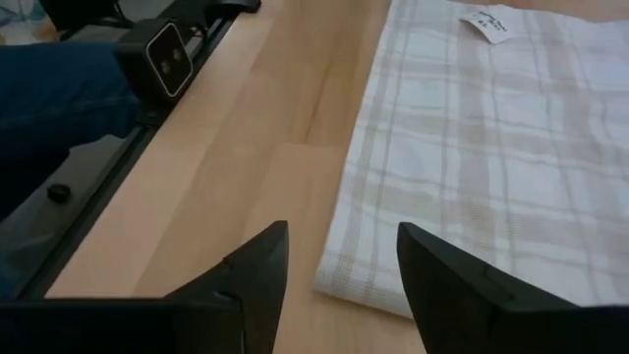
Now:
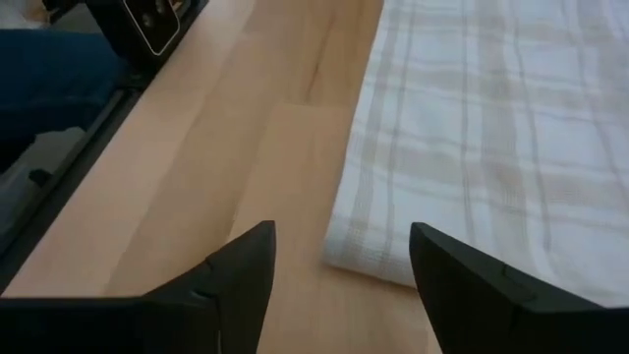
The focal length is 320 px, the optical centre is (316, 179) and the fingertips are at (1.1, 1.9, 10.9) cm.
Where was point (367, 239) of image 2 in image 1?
[354, 270]
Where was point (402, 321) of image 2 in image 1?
[385, 343]
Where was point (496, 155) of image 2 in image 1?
[471, 196]
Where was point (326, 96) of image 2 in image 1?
[323, 137]
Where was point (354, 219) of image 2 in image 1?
[343, 253]
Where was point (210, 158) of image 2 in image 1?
[219, 193]
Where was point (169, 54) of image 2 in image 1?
[182, 94]
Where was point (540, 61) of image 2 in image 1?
[513, 108]
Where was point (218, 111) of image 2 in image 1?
[226, 149]
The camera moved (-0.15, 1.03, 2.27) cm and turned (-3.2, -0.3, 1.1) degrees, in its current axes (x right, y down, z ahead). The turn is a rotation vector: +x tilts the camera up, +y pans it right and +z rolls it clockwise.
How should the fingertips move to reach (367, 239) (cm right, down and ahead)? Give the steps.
In image 1: (354, 270)
Lens distortion: small
Corrected for the turn = (354, 270) rotated by (3.2, 0.3, -1.1) degrees = (357, 250)
Parallax in y = 250 - 239 = 11 px
Pixels from centre = 250 - 179 = 71 px
Depth = (focal length * move down - pixels from centre * move ahead) / parallax = (320 * 1.03 - 71 * 2.27) / 11 = (329.6 - 161.17) / 11 = 168.43 / 11 = 15.3 cm
Right of the camera = (x - centre x) * depth / focal length = (367 - 316) * 15.3 / 320 = 2.4 cm
Down from the camera = (y - centre y) * depth / focal length = (239 - 179) * 15.3 / 320 = 2.9 cm
Offset = (right, down, depth) - fingertips = (2.4, 2.9, 15.3) - (1.1, 1.9, 10.9) = (1.3, 1.0, 4.4) cm
Between the fingers? no
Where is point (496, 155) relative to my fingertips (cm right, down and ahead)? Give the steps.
In image 1: (471, 196)
Lens distortion: small
Corrected for the turn = (471, 196) rotated by (3.2, 0.3, -1.1) degrees = (473, 175)
Parallax in x = 473 - 496 = -23 px
Pixels from centre = 473 - 316 = 157 px
Depth = (focal length * move right - pixels from centre * move ahead) / parallax = (320 * (-0.15) - 157 * 2.27) / (-23) = (-48 - 356.39) / (-23) = -404.39 / (-23) = 17.6 cm
Right of the camera = (x - centre x) * depth / focal length = (496 - 316) * 17.6 / 320 = 9.9 cm
Down from the camera = (y - centre y) * depth / focal length = (155 - 179) * 17.6 / 320 = -1.3 cm
Offset = (right, down, depth) - fingertips = (9.9, -1.3, 17.6) - (1.1, 1.9, 10.9) = (8.8, -3.2, 6.7) cm
Between the fingers? no
